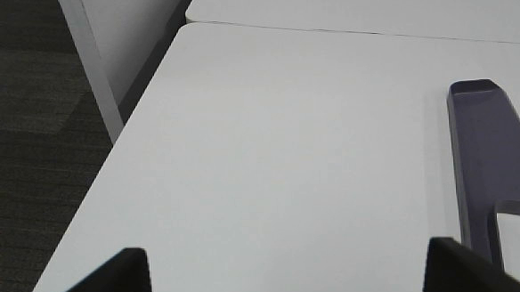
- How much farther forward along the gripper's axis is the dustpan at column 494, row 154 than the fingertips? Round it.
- 35 centimeters
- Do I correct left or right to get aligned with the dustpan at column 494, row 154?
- right
